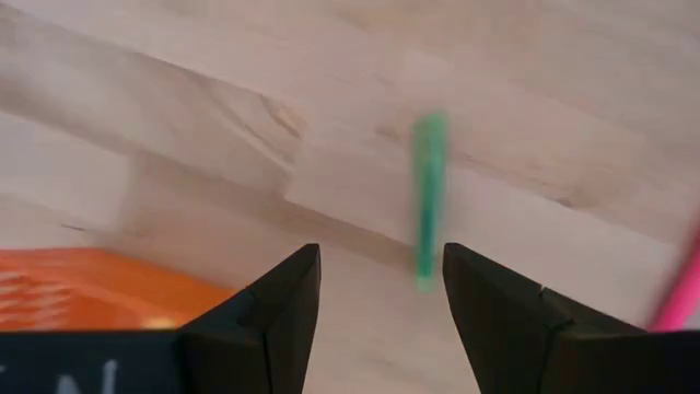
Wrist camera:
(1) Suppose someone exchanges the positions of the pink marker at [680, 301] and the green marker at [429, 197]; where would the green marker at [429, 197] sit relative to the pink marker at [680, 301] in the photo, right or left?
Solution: right
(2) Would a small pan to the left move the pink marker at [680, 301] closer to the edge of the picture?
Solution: yes
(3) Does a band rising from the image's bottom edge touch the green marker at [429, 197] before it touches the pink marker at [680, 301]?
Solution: no
